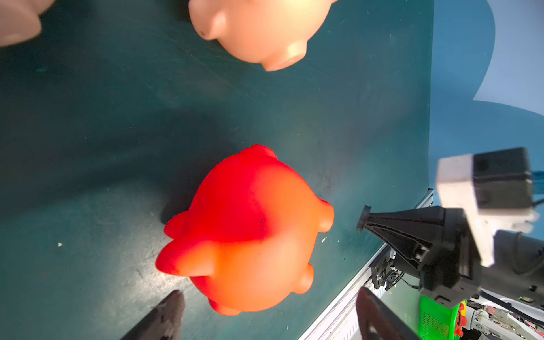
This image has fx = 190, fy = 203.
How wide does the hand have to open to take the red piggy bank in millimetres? roughly 107mm
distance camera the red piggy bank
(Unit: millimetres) Roughly 108mm.
